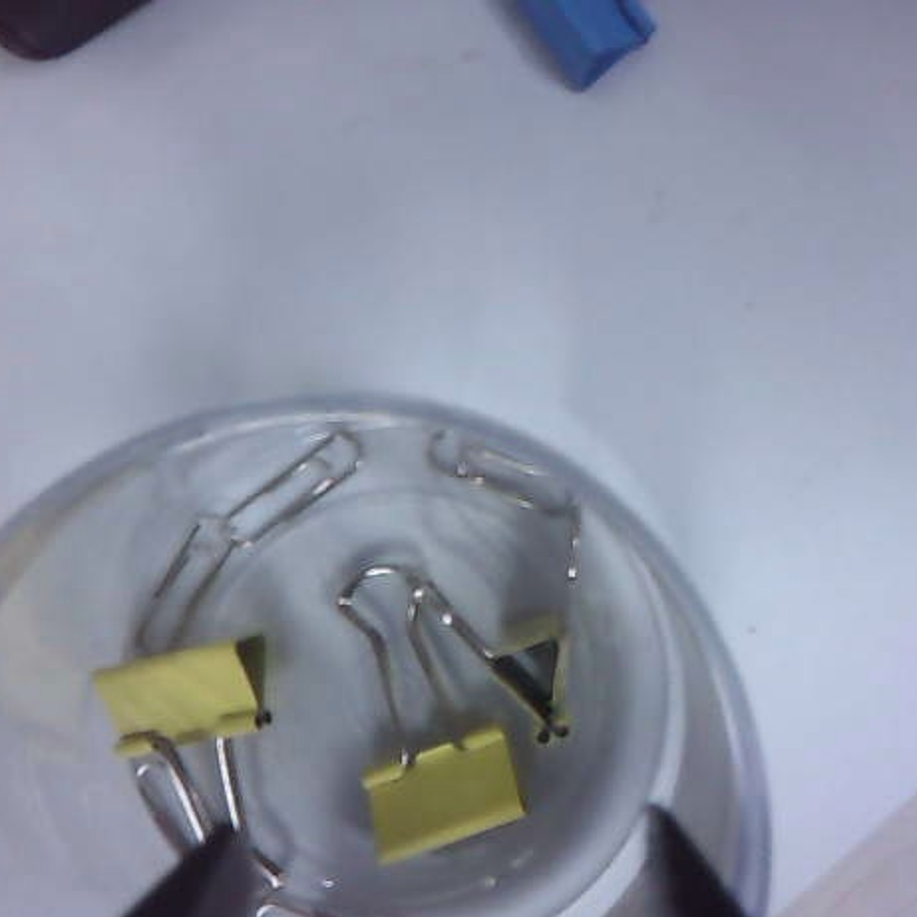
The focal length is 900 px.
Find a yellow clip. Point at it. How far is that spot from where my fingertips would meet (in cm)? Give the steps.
Where the fingertips would meet: pixel (445, 841), depth ~ 9.5 cm
Yellow clip: pixel (191, 695), depth ~ 15.0 cm
Forward = object depth - fingertip depth = 15.0 - 9.5 = 5.5 cm
Right of the fingertips ~ -4.8 cm
Down from the fingertips ~ -0.2 cm
Straight-line distance = sqrt(forward**2 + right**2 + down**2) = sqrt(5.5**2 + (-4.8)**2 + (-0.2)**2) = 7.3 cm
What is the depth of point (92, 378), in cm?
15.9
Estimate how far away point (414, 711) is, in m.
0.161
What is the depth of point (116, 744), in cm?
15.3
